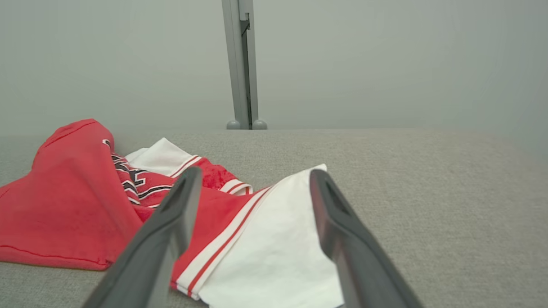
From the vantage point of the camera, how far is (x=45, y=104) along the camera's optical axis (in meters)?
0.73

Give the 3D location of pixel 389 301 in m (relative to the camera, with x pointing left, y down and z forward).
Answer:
(-0.026, 0.033, 0.062)

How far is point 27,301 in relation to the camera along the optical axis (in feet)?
0.62

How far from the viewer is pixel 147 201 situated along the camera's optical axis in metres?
0.25

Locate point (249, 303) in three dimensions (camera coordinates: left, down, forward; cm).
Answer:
(1.7, 10.1, 18.1)

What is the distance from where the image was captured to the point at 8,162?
0.38m

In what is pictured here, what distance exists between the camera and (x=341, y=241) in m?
0.08

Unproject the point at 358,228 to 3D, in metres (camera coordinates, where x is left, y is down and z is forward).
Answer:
(-0.024, 0.021, 0.080)

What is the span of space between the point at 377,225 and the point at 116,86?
71.7 centimetres

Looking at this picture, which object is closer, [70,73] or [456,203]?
[456,203]

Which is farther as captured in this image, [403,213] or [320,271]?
[403,213]

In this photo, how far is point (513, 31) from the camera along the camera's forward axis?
22.87 inches

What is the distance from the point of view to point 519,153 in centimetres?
37.3

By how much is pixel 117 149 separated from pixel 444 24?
2.193 ft

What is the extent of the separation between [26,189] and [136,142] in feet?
0.56

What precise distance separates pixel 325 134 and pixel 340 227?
0.34 m

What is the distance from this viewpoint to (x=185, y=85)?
0.69 m

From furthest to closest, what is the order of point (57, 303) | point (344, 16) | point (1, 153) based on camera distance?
point (344, 16) > point (1, 153) > point (57, 303)

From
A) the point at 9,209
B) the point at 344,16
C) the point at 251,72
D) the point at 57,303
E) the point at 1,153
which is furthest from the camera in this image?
the point at 251,72

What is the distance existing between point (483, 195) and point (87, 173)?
397 millimetres

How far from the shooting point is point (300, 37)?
61.8 centimetres

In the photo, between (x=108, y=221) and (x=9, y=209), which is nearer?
(x=108, y=221)
